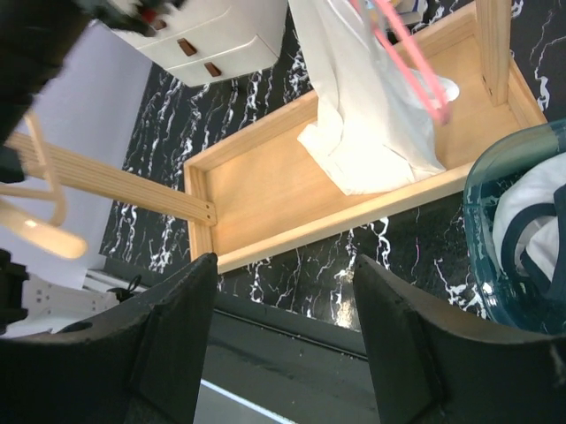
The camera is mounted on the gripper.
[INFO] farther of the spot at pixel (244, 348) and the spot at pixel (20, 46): The spot at pixel (244, 348)
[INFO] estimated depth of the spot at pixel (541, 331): 37.5 cm
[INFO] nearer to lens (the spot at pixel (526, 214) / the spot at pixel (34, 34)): The spot at pixel (34, 34)
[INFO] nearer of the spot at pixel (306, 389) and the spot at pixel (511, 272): The spot at pixel (511, 272)
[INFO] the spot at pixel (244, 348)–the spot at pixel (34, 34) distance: 54.9 cm
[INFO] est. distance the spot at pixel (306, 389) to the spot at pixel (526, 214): 38.3 cm
